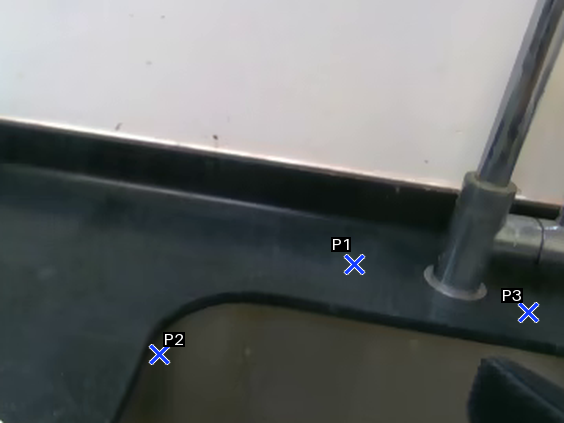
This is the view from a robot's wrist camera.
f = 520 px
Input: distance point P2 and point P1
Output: 191 mm.
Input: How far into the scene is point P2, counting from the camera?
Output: 321 mm.
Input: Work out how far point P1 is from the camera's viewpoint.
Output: 446 mm.
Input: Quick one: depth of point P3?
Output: 426 mm.
